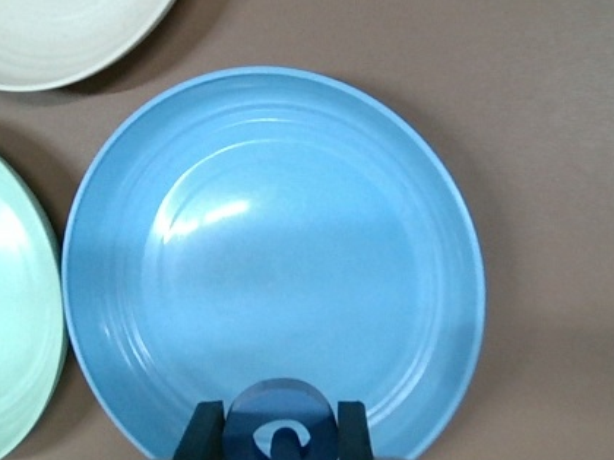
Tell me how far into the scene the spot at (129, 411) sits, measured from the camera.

27.9cm

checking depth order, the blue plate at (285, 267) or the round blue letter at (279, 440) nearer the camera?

the round blue letter

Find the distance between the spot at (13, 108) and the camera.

30.5cm

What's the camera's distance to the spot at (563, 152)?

23.6cm

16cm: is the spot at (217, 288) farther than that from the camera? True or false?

true

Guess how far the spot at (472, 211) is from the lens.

24.8cm

